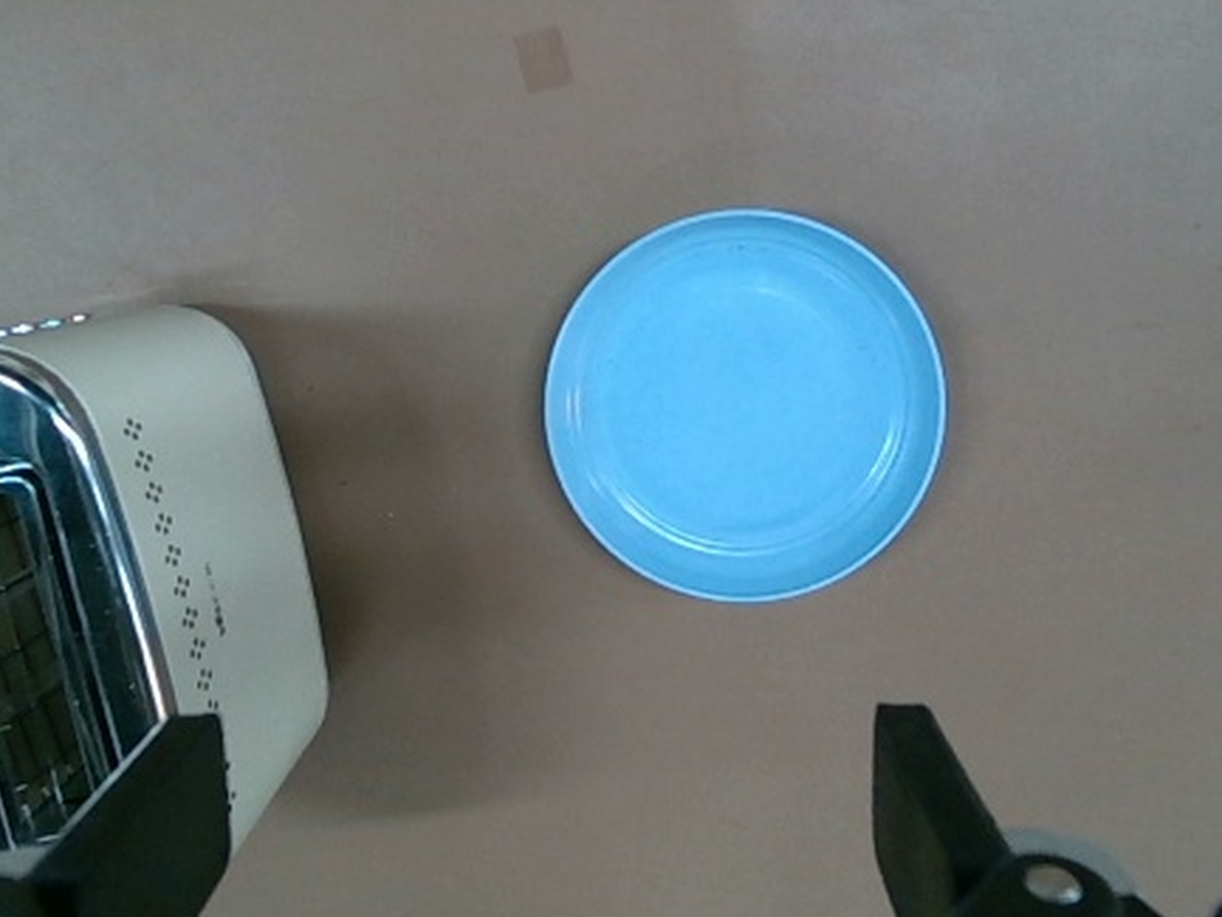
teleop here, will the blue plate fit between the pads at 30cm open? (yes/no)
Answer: Yes
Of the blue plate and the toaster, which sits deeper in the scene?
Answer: blue plate
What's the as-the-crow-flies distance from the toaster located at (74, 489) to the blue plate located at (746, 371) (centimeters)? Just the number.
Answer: 30.9
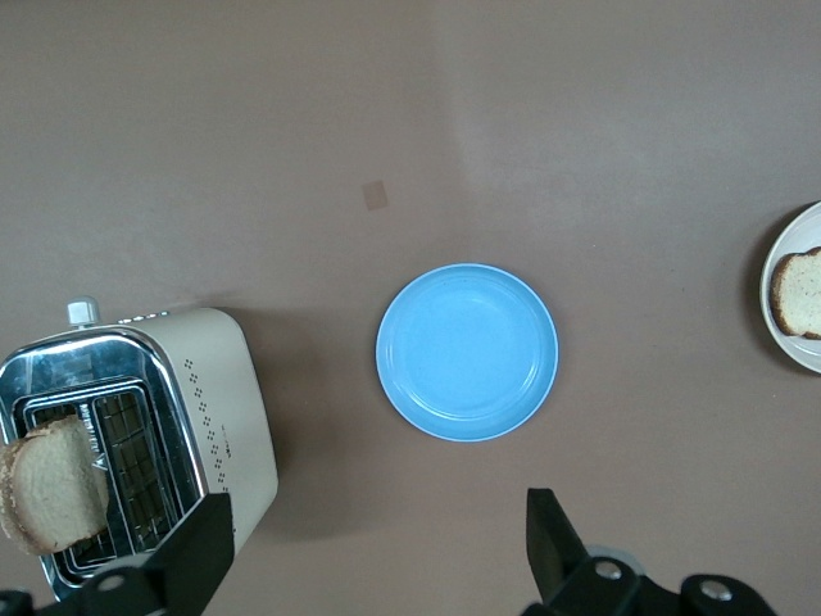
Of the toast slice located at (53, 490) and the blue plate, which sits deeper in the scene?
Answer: blue plate
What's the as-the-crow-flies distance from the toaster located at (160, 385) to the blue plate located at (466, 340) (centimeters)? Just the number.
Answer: 30.8
